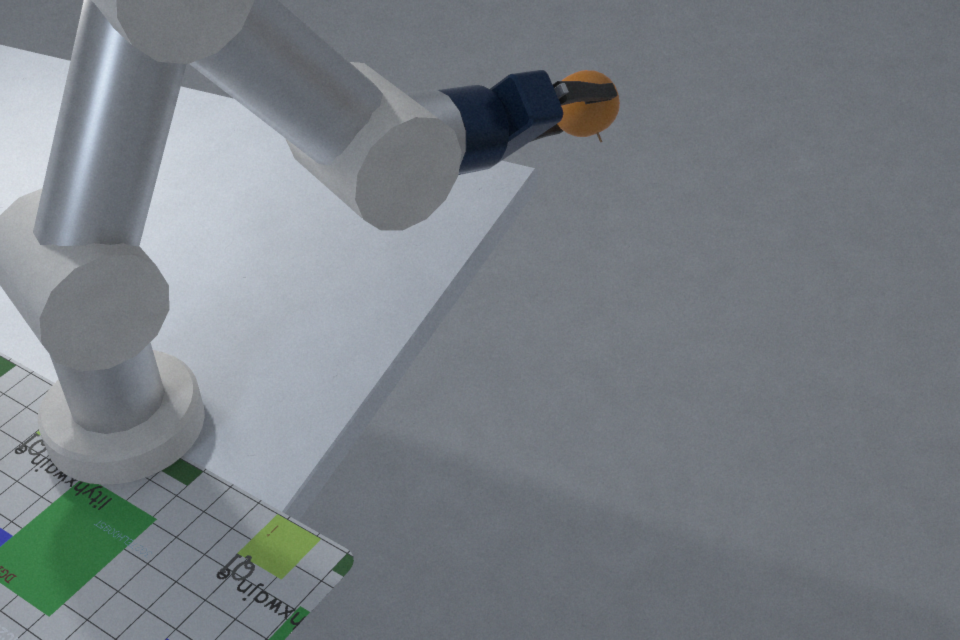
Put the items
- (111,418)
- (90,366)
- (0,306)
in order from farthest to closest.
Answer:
(0,306), (111,418), (90,366)

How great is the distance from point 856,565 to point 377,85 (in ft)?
4.131

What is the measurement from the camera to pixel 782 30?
3.170 meters

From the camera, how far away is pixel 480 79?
305.9 centimetres

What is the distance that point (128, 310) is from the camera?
38.29 inches

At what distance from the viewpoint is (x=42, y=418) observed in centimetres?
107.4

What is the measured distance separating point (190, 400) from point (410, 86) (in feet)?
6.774

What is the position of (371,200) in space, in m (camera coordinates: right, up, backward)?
(-0.086, 0.095, -1.023)

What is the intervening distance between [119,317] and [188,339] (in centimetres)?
22.3

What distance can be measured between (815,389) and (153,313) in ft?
4.960

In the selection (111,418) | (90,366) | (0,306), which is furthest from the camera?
(0,306)

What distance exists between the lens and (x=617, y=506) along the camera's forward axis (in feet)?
6.772

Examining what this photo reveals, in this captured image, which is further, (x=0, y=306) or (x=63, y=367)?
(x=0, y=306)

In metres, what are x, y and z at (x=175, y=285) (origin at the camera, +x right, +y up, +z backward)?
(-0.297, 0.034, -1.253)

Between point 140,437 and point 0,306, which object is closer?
point 140,437

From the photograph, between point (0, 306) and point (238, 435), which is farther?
point (0, 306)

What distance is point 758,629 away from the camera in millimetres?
1880

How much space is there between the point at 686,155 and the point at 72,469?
1.962 meters

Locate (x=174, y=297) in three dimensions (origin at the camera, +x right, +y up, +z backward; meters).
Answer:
(-0.295, 0.022, -1.239)

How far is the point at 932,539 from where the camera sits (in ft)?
6.523

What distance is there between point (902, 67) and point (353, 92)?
7.664 feet

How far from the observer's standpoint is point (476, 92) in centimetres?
111.7

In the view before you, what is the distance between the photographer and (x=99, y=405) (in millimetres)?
1035
